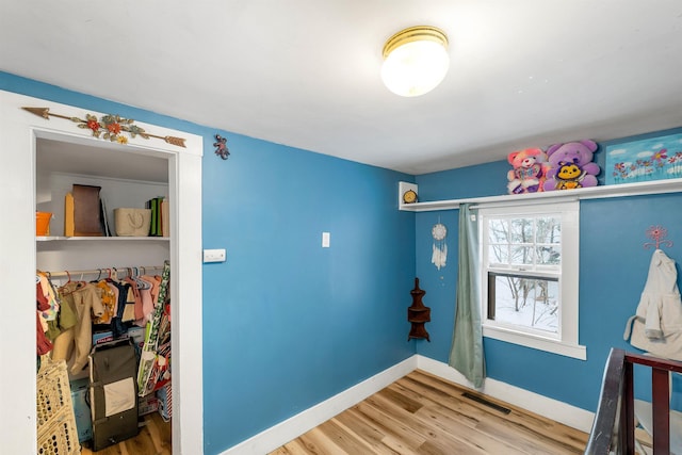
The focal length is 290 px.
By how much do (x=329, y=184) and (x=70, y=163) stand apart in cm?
208

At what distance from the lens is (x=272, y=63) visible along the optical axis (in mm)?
1176

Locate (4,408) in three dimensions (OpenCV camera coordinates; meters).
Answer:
(-1.43, 0.77, 1.24)

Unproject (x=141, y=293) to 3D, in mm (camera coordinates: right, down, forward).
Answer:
(-1844, 610, 2695)

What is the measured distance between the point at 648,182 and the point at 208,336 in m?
2.95

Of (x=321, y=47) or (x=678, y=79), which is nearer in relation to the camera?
(x=321, y=47)

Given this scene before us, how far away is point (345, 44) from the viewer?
106cm

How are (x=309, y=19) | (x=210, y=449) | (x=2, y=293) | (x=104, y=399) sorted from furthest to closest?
(x=104, y=399) > (x=210, y=449) > (x=2, y=293) > (x=309, y=19)

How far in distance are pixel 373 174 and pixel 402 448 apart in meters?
2.30

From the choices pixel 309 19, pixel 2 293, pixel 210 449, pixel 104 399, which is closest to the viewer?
pixel 309 19

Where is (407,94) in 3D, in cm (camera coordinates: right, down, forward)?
(25, -50, 111)

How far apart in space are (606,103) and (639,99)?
0.14 m

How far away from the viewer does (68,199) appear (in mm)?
2424

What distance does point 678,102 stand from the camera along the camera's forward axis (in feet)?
5.14

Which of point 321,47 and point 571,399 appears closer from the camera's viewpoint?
point 321,47

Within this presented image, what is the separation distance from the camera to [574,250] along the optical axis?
92.7 inches

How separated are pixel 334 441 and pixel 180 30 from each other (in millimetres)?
2657

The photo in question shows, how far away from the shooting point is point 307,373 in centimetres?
240

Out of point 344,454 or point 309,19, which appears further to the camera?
point 344,454

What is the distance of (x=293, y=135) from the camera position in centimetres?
205

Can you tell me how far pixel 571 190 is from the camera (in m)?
2.16

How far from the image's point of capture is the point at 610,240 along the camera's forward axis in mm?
2197

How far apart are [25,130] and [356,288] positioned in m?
2.37
